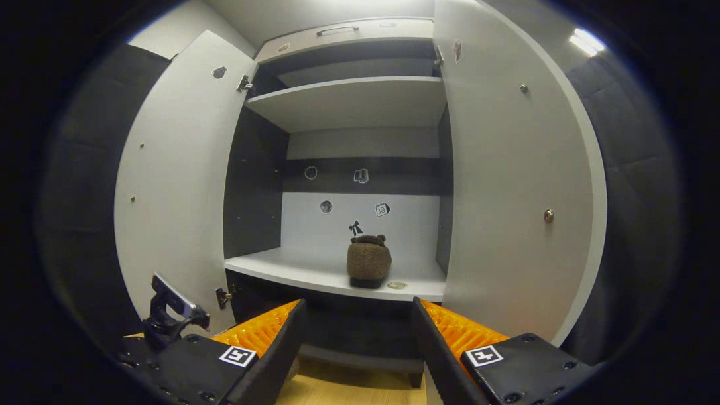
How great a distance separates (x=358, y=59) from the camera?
0.47 m

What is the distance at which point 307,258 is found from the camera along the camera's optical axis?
1.845ft

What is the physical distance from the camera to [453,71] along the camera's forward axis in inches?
10.35

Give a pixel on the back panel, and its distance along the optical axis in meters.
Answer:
(359,212), 0.660 meters

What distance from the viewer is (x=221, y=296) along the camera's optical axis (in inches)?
15.26

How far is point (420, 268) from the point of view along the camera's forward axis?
0.49 m

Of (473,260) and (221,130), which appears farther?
(221,130)

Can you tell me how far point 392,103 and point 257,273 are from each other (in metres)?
0.56

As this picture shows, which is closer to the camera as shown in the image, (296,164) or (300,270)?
(300,270)

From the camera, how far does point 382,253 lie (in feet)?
1.22

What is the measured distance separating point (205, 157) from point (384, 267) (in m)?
0.46

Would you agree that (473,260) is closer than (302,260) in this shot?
Yes

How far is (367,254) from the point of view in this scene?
13.91 inches

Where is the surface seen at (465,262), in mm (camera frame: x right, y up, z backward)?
(143, -90, -249)

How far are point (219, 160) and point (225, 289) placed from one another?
0.36m

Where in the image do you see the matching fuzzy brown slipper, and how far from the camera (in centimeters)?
[368, 262], 35.0 centimeters

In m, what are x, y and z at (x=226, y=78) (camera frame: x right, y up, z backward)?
(-0.326, 0.354, -0.353)

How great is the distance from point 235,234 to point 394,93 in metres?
0.57

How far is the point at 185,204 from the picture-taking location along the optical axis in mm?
318
